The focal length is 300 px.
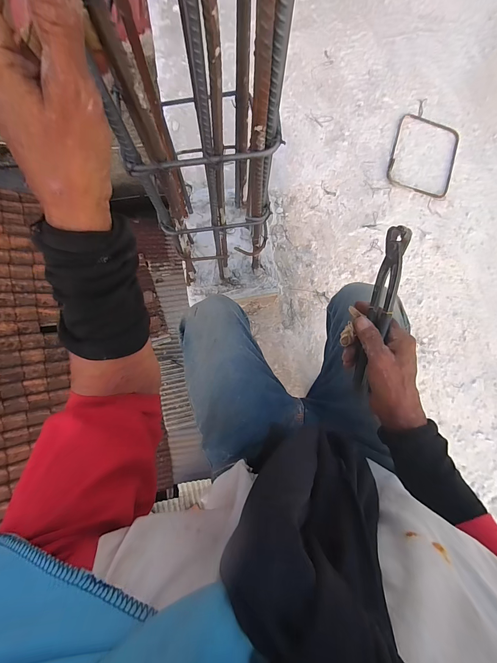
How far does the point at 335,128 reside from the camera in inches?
34.50

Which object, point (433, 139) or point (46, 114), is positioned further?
point (433, 139)

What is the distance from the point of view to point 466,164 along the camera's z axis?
0.884 m

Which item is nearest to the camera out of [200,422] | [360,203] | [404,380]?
[404,380]

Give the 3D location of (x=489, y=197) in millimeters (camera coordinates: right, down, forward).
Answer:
(704, -391, 871)

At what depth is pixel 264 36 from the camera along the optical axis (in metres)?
0.198

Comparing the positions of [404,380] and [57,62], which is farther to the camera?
[404,380]

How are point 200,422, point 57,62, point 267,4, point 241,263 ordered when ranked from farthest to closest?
point 241,263
point 200,422
point 267,4
point 57,62

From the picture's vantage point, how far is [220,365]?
0.538 m

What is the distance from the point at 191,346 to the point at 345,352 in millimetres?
288

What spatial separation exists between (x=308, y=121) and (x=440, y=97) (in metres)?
0.410

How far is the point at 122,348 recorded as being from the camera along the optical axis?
10.99 inches

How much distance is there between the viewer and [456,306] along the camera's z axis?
836 mm

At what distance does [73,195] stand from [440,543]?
0.330 m

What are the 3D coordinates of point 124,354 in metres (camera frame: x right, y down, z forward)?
(-0.117, 0.021, 0.282)

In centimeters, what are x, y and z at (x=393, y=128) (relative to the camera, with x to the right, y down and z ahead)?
(43.0, -60.0, 88.1)

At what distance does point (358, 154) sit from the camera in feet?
2.857

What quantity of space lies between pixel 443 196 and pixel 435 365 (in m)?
0.490

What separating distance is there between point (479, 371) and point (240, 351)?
712mm

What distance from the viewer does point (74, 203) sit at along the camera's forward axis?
0.627 ft

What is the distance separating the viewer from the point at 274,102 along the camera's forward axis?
0.260m

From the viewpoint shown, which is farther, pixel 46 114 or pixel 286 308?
pixel 286 308

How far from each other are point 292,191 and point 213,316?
1.652ft
